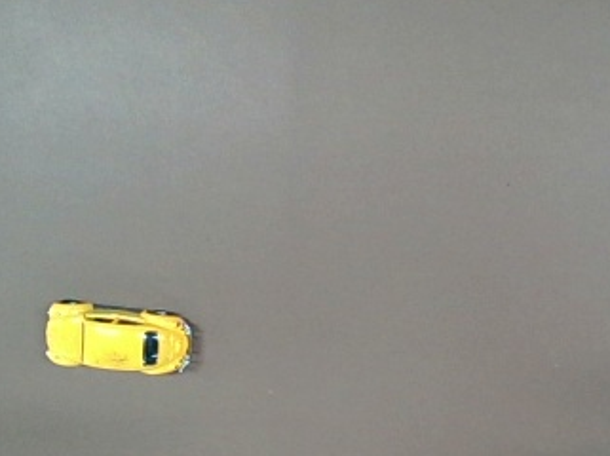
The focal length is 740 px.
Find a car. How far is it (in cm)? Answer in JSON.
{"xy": [118, 339], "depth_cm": 52.6}
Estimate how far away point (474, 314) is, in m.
0.547
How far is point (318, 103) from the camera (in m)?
0.525
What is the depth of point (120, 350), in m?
0.527
